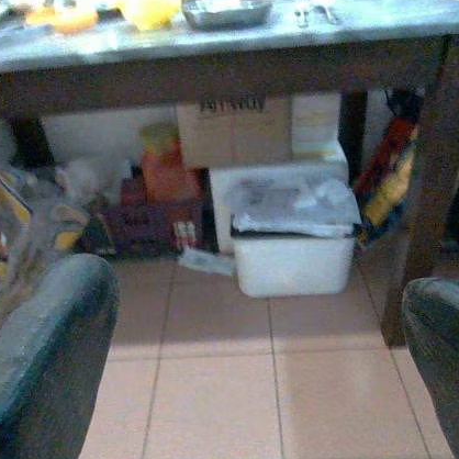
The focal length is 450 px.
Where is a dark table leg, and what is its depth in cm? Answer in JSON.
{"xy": [451, 99], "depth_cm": 69.6}
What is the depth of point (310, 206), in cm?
109.3
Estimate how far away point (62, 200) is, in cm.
125.0
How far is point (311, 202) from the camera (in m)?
1.10
